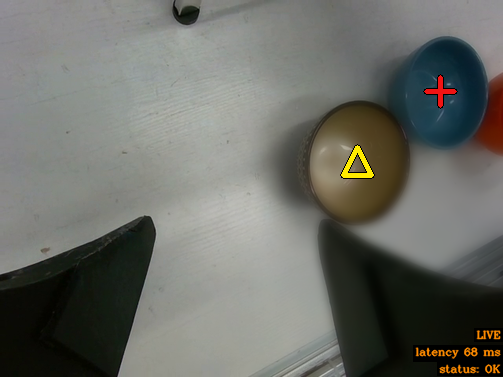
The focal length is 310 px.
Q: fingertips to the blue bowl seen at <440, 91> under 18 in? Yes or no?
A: yes
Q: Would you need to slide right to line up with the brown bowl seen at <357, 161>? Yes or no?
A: yes
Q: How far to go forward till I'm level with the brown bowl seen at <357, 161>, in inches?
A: roughly 5.9 in
